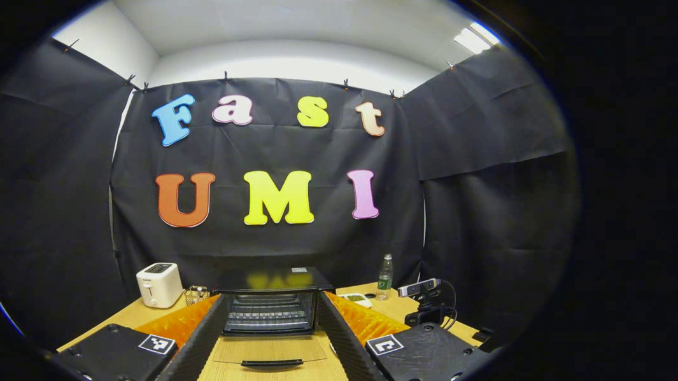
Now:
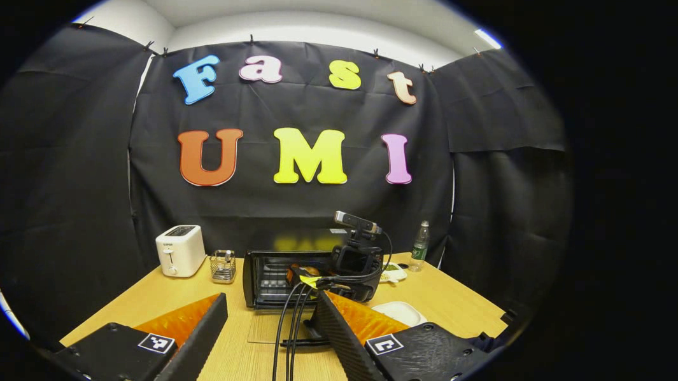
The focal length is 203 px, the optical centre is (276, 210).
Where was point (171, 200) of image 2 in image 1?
[151, 238]
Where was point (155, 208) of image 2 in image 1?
[136, 245]
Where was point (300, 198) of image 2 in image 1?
[269, 238]
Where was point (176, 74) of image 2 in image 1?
[155, 114]
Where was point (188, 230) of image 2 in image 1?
[166, 267]
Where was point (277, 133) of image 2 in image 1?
[246, 176]
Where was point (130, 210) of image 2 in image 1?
[114, 245]
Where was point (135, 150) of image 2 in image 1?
[116, 189]
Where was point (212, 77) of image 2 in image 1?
[187, 118]
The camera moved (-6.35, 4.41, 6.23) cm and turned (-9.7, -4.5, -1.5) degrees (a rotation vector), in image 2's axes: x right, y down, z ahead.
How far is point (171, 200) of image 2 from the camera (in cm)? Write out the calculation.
Same point in image 1: (151, 238)
Lens distortion: too large to triangulate
Estimated depth ~ 83.4 cm
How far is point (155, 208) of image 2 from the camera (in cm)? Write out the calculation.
Same point in image 1: (136, 245)
Lens distortion: too large to triangulate
Estimated depth ~ 84.3 cm
